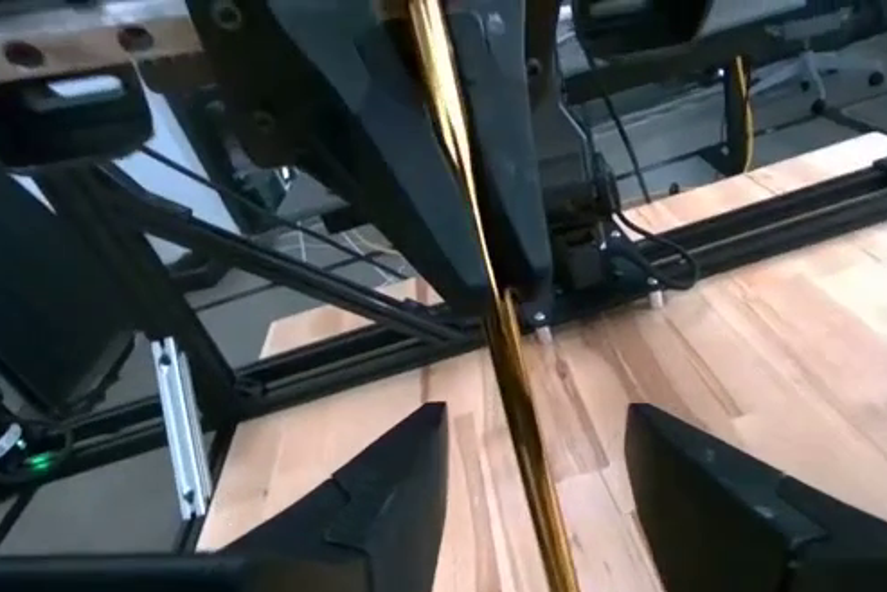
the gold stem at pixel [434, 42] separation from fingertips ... 0.070 metres.
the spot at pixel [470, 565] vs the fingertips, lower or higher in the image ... Lower.
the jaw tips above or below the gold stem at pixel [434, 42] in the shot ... Below.
